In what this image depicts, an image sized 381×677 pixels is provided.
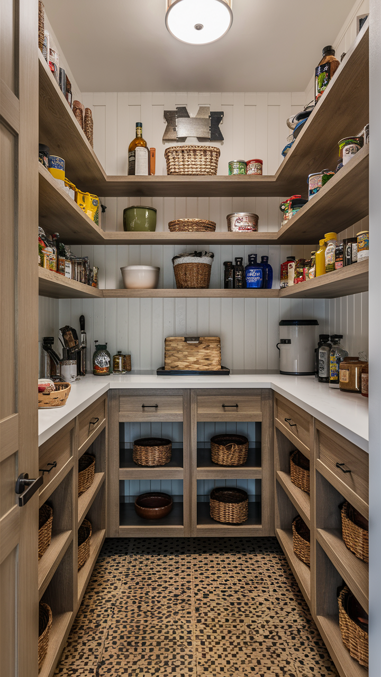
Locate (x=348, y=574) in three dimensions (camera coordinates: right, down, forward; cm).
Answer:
(48, 71, 122)

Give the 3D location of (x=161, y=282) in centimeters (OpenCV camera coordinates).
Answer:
(-21, -40, 287)

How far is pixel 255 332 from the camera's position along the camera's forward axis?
9.45 feet

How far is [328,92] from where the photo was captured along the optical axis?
1608 millimetres

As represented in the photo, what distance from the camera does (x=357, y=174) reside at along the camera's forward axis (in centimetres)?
148

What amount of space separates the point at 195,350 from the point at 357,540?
155 centimetres

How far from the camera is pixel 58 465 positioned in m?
1.41

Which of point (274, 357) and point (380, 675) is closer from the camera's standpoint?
point (380, 675)

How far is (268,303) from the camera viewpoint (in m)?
2.88

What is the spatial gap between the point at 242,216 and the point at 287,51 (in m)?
0.98

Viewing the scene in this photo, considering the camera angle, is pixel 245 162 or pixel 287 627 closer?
pixel 287 627

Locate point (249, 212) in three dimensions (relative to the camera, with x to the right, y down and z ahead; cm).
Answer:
(40, -85, 273)

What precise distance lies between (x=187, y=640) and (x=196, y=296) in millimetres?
1766

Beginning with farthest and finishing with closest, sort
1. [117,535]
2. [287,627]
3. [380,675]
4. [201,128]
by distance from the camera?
[201,128]
[117,535]
[287,627]
[380,675]

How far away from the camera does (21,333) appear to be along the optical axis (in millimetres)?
886

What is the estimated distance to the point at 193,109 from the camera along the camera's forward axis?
2.86 metres

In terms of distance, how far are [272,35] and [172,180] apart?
3.13 feet

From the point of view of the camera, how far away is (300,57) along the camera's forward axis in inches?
97.5

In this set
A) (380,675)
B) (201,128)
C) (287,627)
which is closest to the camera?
(380,675)

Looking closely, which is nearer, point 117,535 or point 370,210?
point 370,210

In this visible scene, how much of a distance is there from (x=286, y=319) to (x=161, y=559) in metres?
1.68

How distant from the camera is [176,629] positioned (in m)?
1.62

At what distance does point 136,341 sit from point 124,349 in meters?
0.11
